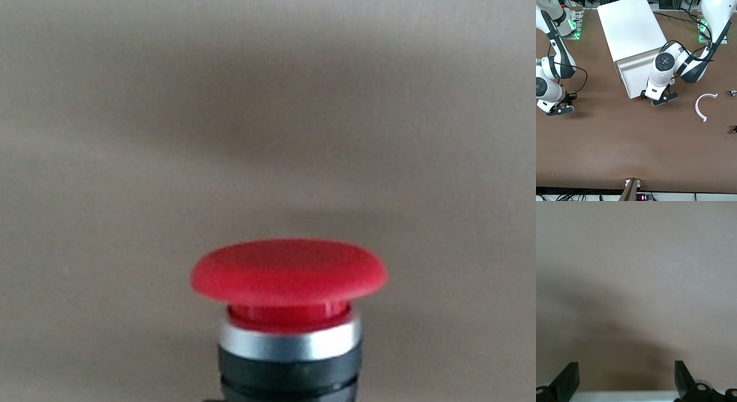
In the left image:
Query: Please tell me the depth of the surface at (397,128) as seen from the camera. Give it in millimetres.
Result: 210 mm
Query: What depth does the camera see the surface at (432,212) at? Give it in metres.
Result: 0.217 m
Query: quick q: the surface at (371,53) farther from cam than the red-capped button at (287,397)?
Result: yes
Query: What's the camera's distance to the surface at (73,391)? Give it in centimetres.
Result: 24.4 cm
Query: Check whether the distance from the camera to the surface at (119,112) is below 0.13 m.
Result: no
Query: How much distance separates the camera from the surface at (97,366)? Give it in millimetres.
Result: 240 mm
